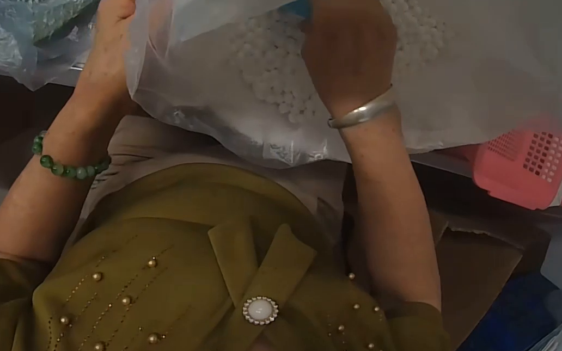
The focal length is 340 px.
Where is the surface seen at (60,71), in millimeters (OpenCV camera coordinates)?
(-189, -91, 235)

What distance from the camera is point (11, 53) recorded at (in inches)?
7.45

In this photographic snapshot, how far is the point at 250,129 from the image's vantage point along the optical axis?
30.0cm

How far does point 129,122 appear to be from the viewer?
0.379 meters

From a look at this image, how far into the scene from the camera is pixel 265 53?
11.94 inches

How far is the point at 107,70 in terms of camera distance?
186 millimetres

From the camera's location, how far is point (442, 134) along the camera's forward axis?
303 millimetres

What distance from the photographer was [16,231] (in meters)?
0.212

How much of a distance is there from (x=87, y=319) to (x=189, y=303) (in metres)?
0.062

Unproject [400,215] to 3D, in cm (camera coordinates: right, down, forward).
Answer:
(9.9, 3.4, 26.4)

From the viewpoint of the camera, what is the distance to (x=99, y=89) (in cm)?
19.0

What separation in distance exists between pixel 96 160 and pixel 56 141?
0.043m

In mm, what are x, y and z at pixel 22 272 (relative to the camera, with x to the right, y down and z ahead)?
(-197, 83, 199)

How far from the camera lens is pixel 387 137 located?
0.239 m
